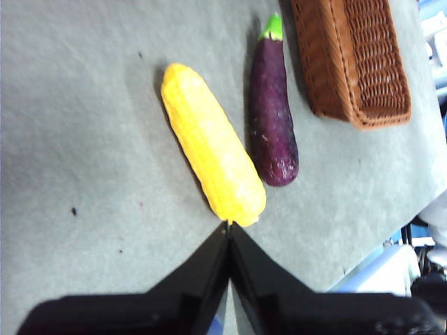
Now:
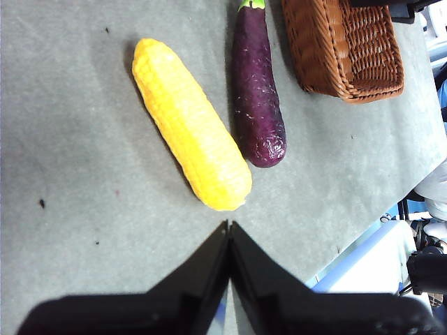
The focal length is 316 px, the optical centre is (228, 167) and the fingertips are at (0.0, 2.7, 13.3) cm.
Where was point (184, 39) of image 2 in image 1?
[208, 64]
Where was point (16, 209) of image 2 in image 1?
[50, 215]
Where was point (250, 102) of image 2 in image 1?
[266, 125]
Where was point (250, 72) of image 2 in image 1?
[267, 97]
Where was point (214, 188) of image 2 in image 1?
[231, 204]
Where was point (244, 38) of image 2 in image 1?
[262, 65]
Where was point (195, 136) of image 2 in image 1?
[216, 154]
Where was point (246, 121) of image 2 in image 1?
[262, 141]
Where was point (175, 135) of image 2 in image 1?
[197, 153]
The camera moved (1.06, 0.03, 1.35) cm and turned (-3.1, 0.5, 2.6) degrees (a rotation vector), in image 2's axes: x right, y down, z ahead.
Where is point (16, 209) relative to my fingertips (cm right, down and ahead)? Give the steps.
Match in image 1: (50, 215)
Lens distortion: small
Corrected for the turn = (50, 215) rotated by (3.1, -0.5, -2.6) degrees = (50, 206)
Shift in x = 50 - 16 = 34 px
Pixels from centre = 50 - 228 = -178 px
Depth = (focal length · move right - pixels from centre · move ahead) / shift = (316 · 1.06 - (-178) · 1.35) / 34 = (334.96 - (-240.3)) / 34 = 575.26 / 34 = 16.9 cm
Right of the camera = (x - centre x) · depth / focal length = (16 - 228) · 16.9 / 316 = -11.3 cm
Down from the camera = (y - centre y) · depth / focal length = (209 - 167) · 16.9 / 316 = 2.2 cm
From the fingertips = (right, down, depth) - fingertips = (-11.3, 2.2, 16.9) - (0.0, 2.7, 13.3) = (-11.3, -0.5, 3.6) cm
Between the fingers? no
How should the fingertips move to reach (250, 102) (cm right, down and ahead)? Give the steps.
Match in image 1: (266, 125)
Lens distortion: small
Corrected for the turn = (266, 125) rotated by (3.1, -0.5, -2.6) degrees = (261, 106)
Shift in x = 261 - 250 = 11 px
Pixels from centre = 261 - 228 = 33 px
Depth = (focal length · move right - pixels from centre · move ahead) / shift = (316 · 1.06 - 33 · 1.35) / 11 = (334.96 - 44.55) / 11 = 290.41 / 11 = 26.4 cm
Right of the camera = (x - centre x) · depth / focal length = (250 - 228) · 26.4 / 316 = 1.8 cm
Down from the camera = (y - centre y) · depth / focal length = (102 - 167) · 26.4 / 316 = -5.4 cm
From the fingertips = (right, down, depth) - fingertips = (1.8, -5.4, 26.4) - (0.0, 2.7, 13.3) = (1.8, -8.1, 13.1) cm
Between the fingers? no
